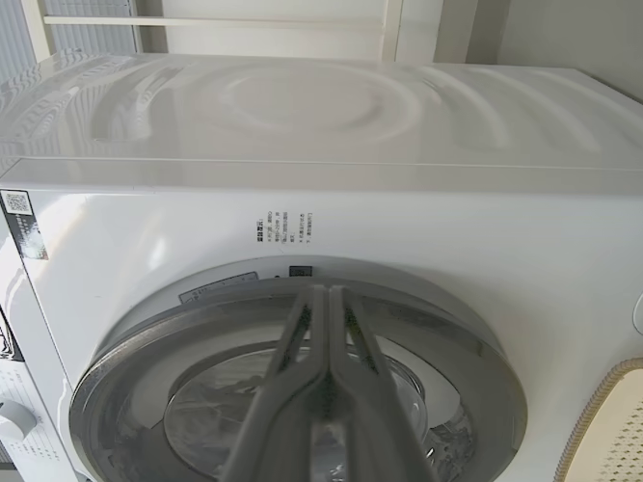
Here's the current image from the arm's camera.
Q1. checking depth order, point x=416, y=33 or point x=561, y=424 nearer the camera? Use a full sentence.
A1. Depth-wise, of point x=416, y=33 and point x=561, y=424, the nearer is point x=561, y=424.

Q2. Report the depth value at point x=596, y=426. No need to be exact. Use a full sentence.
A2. The camera is separated from point x=596, y=426 by 19 inches.

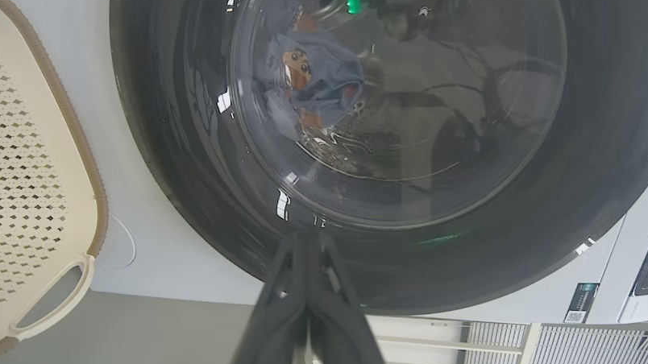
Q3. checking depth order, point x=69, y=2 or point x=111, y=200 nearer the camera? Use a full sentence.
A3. Depth-wise, of point x=69, y=2 and point x=111, y=200, the nearer is point x=69, y=2.

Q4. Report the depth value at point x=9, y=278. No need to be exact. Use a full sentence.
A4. The camera is separated from point x=9, y=278 by 15 inches.

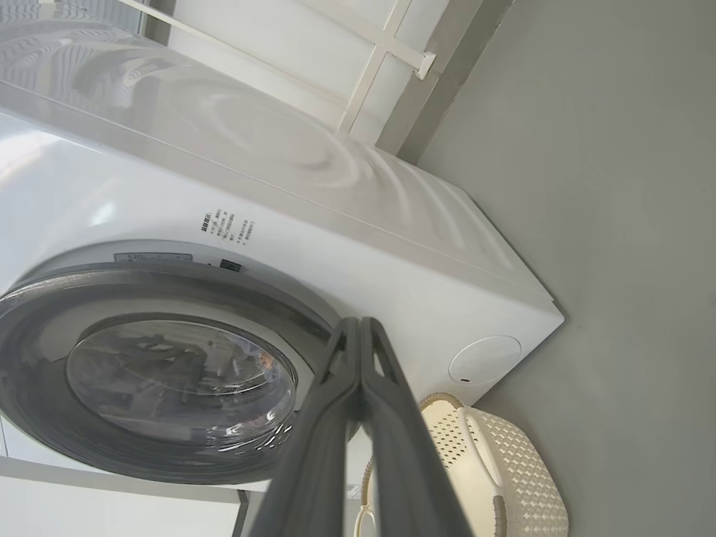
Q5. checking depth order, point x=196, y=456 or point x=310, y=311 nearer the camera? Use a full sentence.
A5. Depth-wise, of point x=196, y=456 and point x=310, y=311, the nearer is point x=310, y=311.

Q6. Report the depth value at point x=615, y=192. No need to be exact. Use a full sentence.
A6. The camera is separated from point x=615, y=192 by 18 inches.

